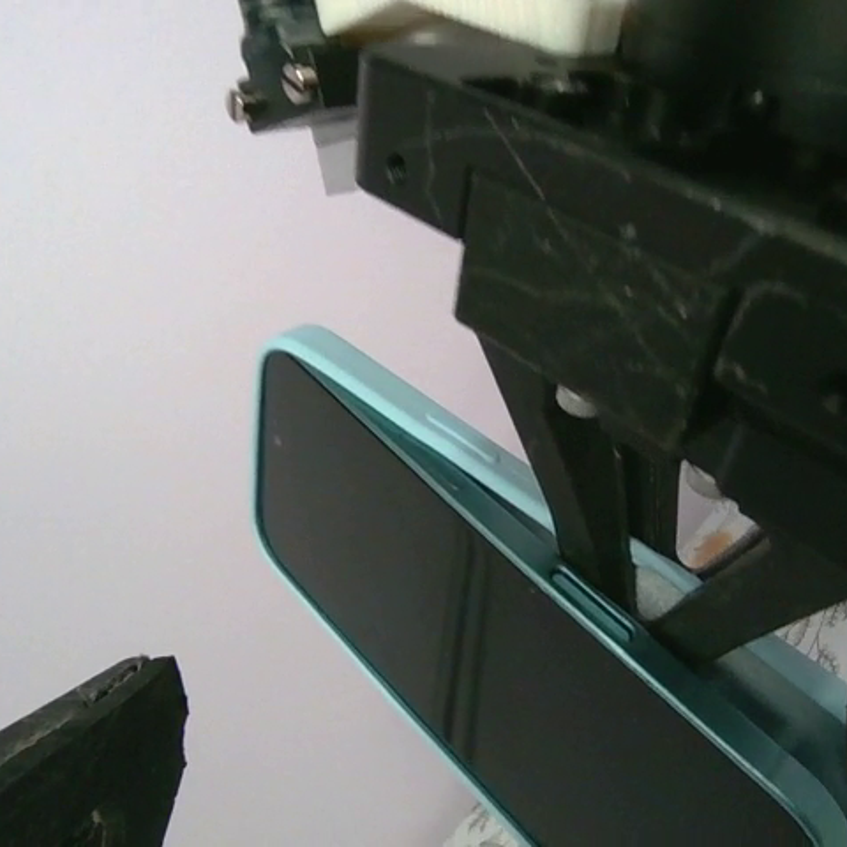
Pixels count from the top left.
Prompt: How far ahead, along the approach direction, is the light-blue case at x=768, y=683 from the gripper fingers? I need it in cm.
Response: 2.2 cm

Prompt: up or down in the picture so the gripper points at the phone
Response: down

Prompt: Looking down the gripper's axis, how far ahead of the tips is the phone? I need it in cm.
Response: 2.7 cm

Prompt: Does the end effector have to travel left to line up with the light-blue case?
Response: no

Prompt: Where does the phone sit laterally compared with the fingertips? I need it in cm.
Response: right by 1.8 cm

